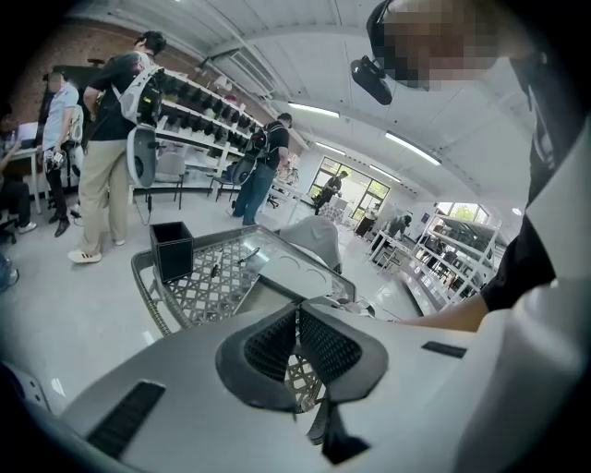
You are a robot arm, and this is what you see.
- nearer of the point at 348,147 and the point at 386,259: The point at 386,259
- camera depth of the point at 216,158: 7.9 ft
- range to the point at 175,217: 4.9 ft
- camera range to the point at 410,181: 12.1 ft
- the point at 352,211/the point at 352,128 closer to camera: The point at 352,128
